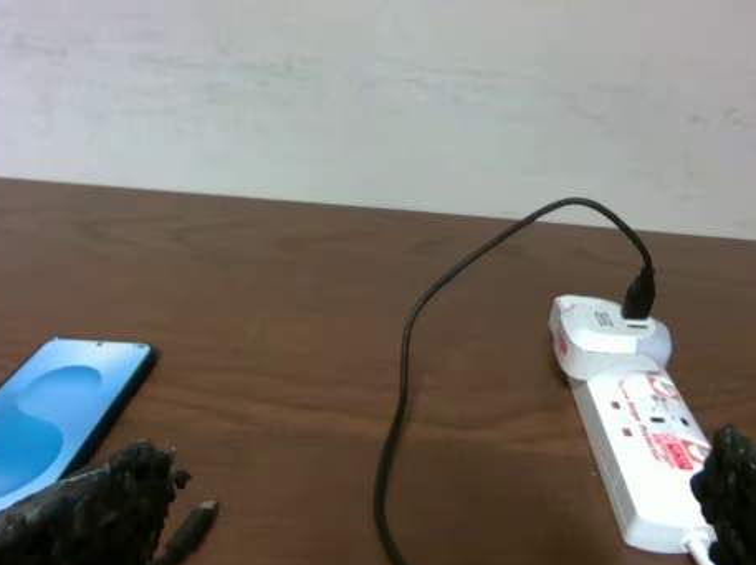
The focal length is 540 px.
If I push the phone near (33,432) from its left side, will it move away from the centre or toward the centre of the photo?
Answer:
toward the centre
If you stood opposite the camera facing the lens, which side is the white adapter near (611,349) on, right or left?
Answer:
left
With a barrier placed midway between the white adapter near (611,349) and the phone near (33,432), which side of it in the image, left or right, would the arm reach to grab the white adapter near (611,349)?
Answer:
right
